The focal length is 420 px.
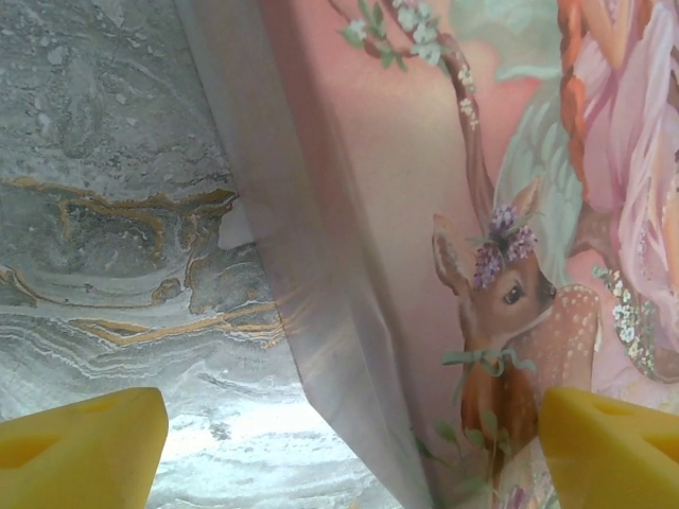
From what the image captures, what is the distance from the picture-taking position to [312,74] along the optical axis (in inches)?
2.46

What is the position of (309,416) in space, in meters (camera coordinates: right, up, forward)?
(-0.014, -0.063, 0.163)

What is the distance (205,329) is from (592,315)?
11.6 centimetres

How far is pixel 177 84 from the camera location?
0.427 ft

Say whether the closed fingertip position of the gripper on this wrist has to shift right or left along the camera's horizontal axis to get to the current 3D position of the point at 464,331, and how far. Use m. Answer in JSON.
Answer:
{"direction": "right", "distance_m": 0.021}

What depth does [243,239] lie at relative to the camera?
145mm

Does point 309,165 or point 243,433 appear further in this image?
point 243,433

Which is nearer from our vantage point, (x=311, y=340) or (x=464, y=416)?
(x=464, y=416)

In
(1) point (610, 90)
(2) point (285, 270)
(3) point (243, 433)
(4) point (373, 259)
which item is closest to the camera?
(4) point (373, 259)

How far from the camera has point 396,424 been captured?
3.29 inches

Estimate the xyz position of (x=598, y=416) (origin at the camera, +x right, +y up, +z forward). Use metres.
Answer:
(0.046, -0.029, 0.075)

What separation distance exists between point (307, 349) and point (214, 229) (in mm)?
50

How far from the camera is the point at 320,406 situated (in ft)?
0.502

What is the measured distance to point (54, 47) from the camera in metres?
0.115

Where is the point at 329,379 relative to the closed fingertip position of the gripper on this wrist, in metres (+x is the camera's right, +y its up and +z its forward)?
(-0.006, -0.001, 0.030)

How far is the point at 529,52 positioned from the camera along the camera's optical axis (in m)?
0.081

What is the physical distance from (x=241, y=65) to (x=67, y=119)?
0.063 m

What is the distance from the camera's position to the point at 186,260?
5.39 inches

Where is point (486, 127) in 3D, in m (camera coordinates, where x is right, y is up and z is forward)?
(0.026, 0.024, 0.077)

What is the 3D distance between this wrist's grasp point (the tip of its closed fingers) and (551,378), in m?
0.046

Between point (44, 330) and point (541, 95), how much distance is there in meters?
0.144

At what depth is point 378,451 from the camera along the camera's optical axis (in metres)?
0.101

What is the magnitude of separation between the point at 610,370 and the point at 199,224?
0.126m

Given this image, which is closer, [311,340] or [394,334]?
[394,334]

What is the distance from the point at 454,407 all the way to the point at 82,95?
129 millimetres

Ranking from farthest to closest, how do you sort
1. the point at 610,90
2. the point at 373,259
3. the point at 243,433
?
the point at 243,433, the point at 610,90, the point at 373,259

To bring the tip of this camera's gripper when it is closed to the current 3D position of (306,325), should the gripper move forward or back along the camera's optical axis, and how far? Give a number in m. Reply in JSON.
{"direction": "forward", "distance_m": 0.030}
